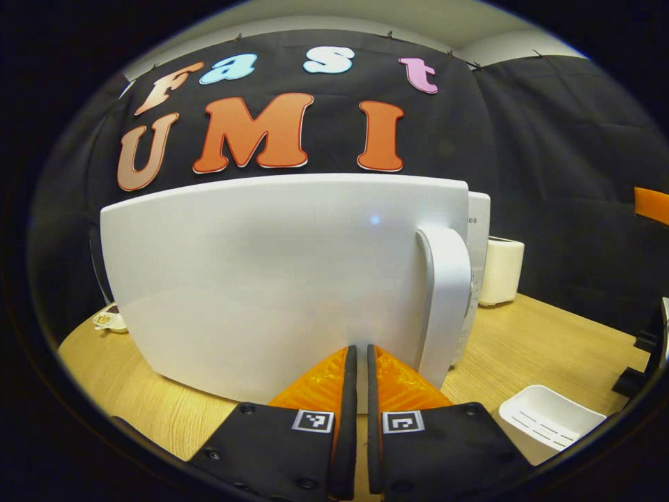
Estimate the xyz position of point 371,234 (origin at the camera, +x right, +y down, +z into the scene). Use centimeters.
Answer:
(2.2, -1.1, 13.2)

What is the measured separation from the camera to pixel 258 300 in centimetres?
14.3

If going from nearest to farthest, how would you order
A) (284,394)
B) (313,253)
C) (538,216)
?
(284,394) < (313,253) < (538,216)

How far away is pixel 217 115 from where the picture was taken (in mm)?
529

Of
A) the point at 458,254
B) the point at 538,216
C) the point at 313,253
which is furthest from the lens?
the point at 538,216

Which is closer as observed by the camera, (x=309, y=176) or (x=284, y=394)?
(x=284, y=394)

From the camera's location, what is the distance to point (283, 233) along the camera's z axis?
135 millimetres

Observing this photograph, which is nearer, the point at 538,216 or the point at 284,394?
the point at 284,394

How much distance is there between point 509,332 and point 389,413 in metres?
0.383

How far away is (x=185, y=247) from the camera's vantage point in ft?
0.458

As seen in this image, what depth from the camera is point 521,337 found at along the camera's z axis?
263 mm

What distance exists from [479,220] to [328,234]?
15.3 cm

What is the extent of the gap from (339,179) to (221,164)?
61.8 cm

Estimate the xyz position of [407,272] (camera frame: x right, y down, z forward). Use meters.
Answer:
(0.046, 0.016, 0.135)

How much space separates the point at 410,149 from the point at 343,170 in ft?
0.745

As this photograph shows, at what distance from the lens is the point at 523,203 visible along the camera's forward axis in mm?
550

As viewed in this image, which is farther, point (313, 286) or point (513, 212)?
point (513, 212)

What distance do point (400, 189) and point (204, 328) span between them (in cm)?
18.9

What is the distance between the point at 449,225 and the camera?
0.129 meters

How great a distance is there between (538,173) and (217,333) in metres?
1.042

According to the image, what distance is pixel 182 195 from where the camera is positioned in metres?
0.133

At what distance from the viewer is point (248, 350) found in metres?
0.153

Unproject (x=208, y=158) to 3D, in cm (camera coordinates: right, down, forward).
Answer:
(-40.3, -32.2, 55.9)
